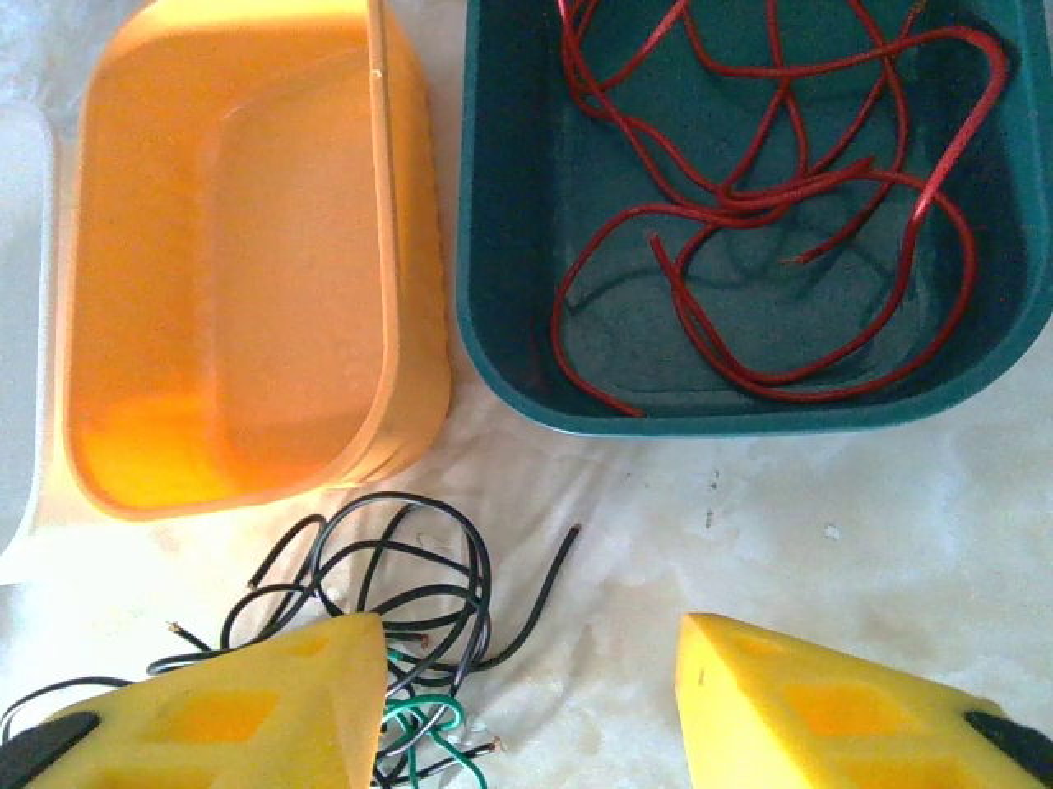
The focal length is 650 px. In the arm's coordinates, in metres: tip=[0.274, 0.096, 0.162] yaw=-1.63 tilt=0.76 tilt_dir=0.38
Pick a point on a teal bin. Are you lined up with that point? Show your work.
Teal bin: pixel (547, 171)
Spot straight below the gripper: (686, 586)
Error right in the picture ≈ -0.045 m
Error up in the picture ≈ 0.168 m
Picture right, in the arm's axes = (cos(yaw), sin(yaw)) = (cos(-1.63), sin(-1.63)) = (-0.059, -0.998)
Picture up, in the arm's axes = (-sin(yaw), cos(yaw)) = (0.998, -0.059)
Move = error right * picture right + error up * picture up = -0.045 * (-0.059, -0.998) + 0.168 * (0.998, -0.059) = (0.170, 0.035) m
New position = tip + move = (0.274, 0.096) + (0.170, 0.035) = (0.444, 0.131) m
Distance to move = sqrt(0.170^2 + 0.035^2) = 0.174 m
Lined up (within 0.02 m)? 0.174 >= 0.02, so no
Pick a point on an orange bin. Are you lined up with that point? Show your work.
Orange bin: pixel (257, 336)
Spot straight below the gripper: (686, 586)
Error right in the picture ≈ -0.200 m
Error up in the picture ≈ 0.117 m
Picture right, in the arm's axes = (cos(yaw), sin(yaw)) = (cos(-1.63), sin(-1.63)) = (-0.059, -0.998)
Picture up, in the arm's axes = (-sin(yaw), cos(yaw)) = (0.998, -0.059)
Move = error right * picture right + error up * picture up = -0.200 * (-0.059, -0.998) + 0.117 * (0.998, -0.059) = (0.129, 0.193) m
New position = tip + move = (0.274, 0.096) + (0.129, 0.193) = (0.403, 0.289) m
Distance to move = sqrt(0.129^2 + 0.193^2) = 0.232 m
Lined up (within 0.02 m)? 0.232 >= 0.02, so no
